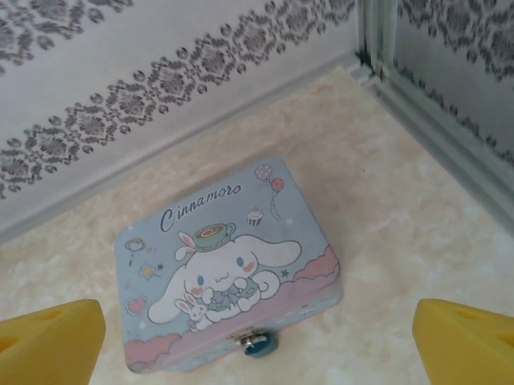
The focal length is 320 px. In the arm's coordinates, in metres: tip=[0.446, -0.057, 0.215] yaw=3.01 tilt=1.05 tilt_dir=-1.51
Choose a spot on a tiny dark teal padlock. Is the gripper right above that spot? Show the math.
Tiny dark teal padlock: pixel (260, 346)
Where the gripper would land: (336, 365)
Offset right in the image ≈ -0.056 m
Offset up in the image ≈ 0.014 m
Image right, in the arm's axes = (cos(yaw), sin(yaw)) = (cos(3.01), sin(3.01)) = (-0.991, 0.131)
Image up, in the arm's axes = (-sin(yaw), cos(yaw)) = (-0.131, -0.991)
Move = offset right · image right + offset up · image up = -0.056 · (-0.991, 0.131) + 0.014 · (-0.131, -0.991) = (0.054, -0.021) m
Goal = tip + move = (0.446, -0.057) + (0.054, -0.021) = (0.500, -0.078) m
Length of the move = √(0.054² + (-0.021)²) = 0.058 m
Lined up (within 0.02 m)? 0.058 ≥ 0.02, so no
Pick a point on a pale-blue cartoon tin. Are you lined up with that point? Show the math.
Pale-blue cartoon tin: pixel (225, 257)
Where the gripper would land: (336, 365)
Offset right in the image ≈ -0.069 m
Offset up in the image ≈ 0.074 m
Image right, in the arm's axes = (cos(yaw), sin(yaw)) = (cos(3.01), sin(3.01)) = (-0.991, 0.131)
Image up, in the arm's axes = (-sin(yaw), cos(yaw)) = (-0.131, -0.991)
Move = offset right · image right + offset up · image up = -0.069 · (-0.991, 0.131) + 0.074 · (-0.131, -0.991) = (0.059, -0.082) m
Goal = tip + move = (0.446, -0.057) + (0.059, -0.082) = (0.505, -0.139) m
Length of the move = √(0.059² + (-0.082)²) = 0.101 m
Lined up (within 0.02 m)? 0.101 ≥ 0.02, so no
